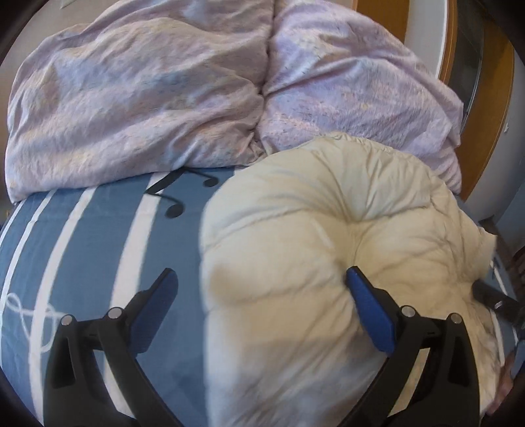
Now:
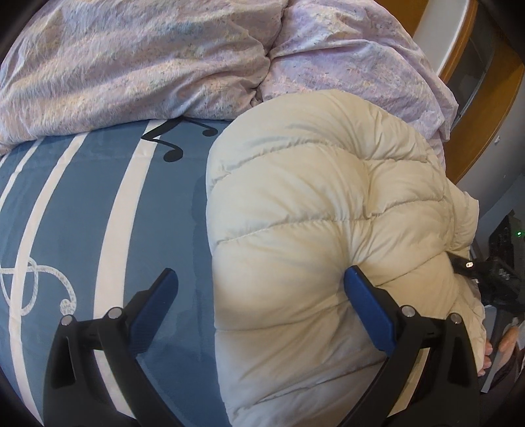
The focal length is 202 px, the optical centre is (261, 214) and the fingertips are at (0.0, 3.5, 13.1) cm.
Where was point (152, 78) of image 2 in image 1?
[147, 133]
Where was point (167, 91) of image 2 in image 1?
[164, 144]
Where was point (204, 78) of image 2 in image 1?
[198, 128]
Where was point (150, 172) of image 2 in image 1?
[153, 229]
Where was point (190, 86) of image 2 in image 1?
[185, 138]
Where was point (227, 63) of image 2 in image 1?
[218, 109]
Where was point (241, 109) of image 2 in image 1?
[240, 155]
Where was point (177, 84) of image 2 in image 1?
[172, 137]
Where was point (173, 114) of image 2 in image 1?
[174, 166]
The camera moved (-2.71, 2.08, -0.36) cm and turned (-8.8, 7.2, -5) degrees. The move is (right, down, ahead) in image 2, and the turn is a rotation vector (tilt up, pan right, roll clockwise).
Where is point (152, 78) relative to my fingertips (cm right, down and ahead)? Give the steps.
Match in image 1: (147, 133)
Lens distortion: too large to triangulate
Depth ~ 19.3 cm
Right of the camera ~ -14.4 cm
Down from the camera ~ -17.9 cm
Offset = (right, down, depth) - fingertips = (-14.4, -17.9, 19.3) - (0.0, 3.5, 13.1) = (-14.4, -21.4, 6.2) cm
Is that point where the fingertips would close? no
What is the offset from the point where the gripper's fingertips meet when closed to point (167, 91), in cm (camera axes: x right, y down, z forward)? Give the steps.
Match in image 1: (164, 144)
Lens distortion: too large to triangulate
Depth ~ 21.2 cm
Right of the camera ~ -12.6 cm
Down from the camera ~ -16.5 cm
Offset = (right, down, depth) - fingertips = (-12.6, -16.5, 21.2) - (0.0, 3.5, 13.1) = (-12.6, -20.0, 8.1) cm
Is that point where the fingertips would close? no
